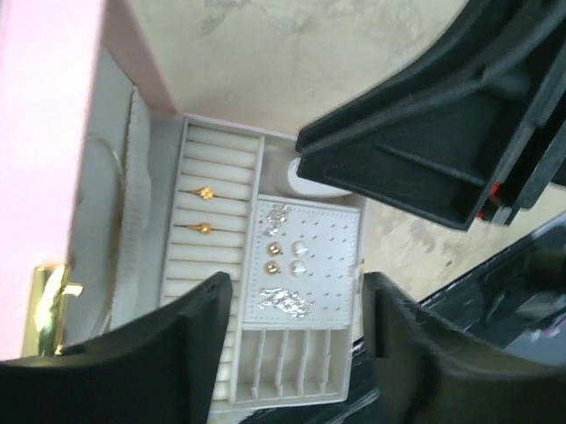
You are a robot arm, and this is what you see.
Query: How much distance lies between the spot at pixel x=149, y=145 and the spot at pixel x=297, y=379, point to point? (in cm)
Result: 22.8 centimeters
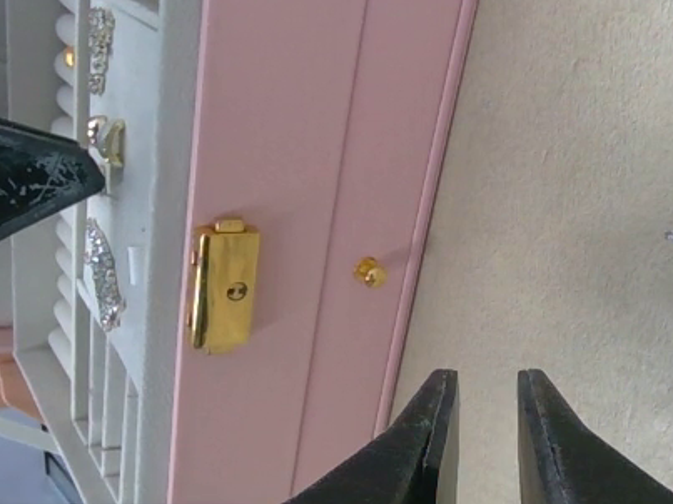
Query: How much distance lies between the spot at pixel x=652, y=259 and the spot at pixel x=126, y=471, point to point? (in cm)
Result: 19.1 centimeters
